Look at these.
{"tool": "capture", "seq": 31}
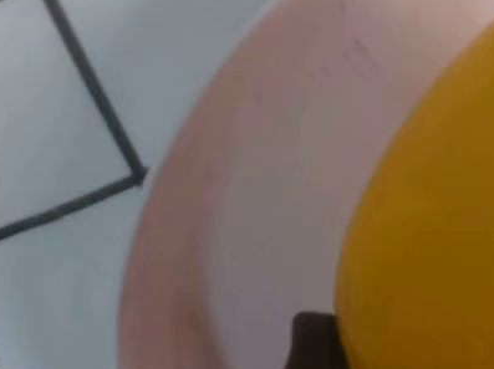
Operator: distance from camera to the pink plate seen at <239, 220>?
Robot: About 144 mm.
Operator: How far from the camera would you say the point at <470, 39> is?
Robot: Roughly 134 mm.
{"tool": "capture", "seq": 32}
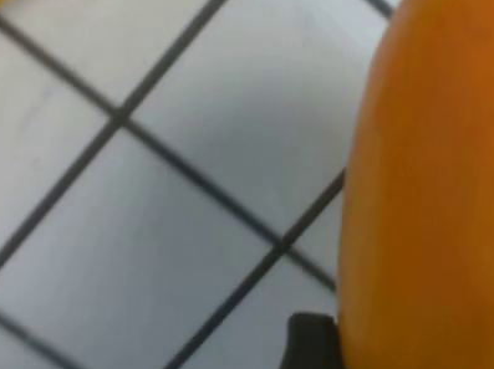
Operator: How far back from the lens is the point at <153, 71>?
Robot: It's about 159 mm away.
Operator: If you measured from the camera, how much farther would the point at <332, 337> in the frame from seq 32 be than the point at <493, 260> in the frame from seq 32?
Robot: That's about 22 mm.
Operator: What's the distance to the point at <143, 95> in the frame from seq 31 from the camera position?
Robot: That's 145 mm.
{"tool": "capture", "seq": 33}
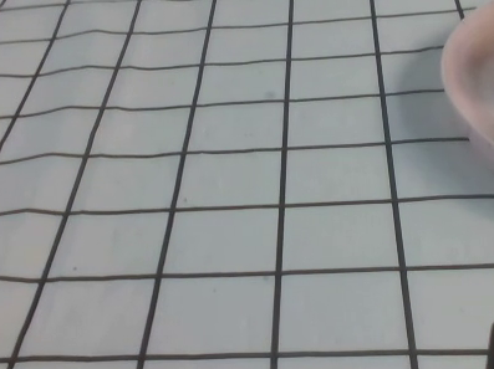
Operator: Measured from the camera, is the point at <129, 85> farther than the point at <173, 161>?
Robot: yep
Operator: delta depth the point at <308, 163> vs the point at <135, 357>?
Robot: Approximately 74 mm.
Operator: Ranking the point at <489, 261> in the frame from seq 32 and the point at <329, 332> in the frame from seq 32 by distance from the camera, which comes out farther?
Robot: The point at <329, 332> in the frame from seq 32 is the more distant one.
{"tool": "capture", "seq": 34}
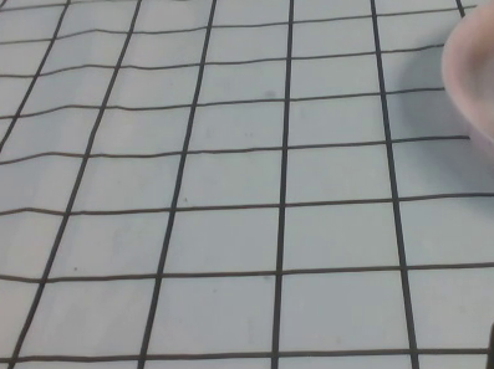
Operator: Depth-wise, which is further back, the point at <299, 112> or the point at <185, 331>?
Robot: The point at <299, 112> is deeper.
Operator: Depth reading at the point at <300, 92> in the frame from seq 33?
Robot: Around 398 mm.
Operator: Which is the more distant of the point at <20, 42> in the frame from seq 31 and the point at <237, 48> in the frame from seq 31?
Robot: Probably the point at <20, 42> in the frame from seq 31.
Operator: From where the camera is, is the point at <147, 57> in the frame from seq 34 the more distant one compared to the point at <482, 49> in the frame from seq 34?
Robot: yep
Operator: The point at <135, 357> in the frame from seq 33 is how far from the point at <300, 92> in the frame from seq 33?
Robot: Just about 179 mm.
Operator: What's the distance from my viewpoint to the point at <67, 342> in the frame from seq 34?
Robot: Maybe 287 mm.
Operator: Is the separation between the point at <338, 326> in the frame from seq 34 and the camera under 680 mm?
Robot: yep
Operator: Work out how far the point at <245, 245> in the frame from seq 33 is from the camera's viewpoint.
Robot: Its depth is about 315 mm.
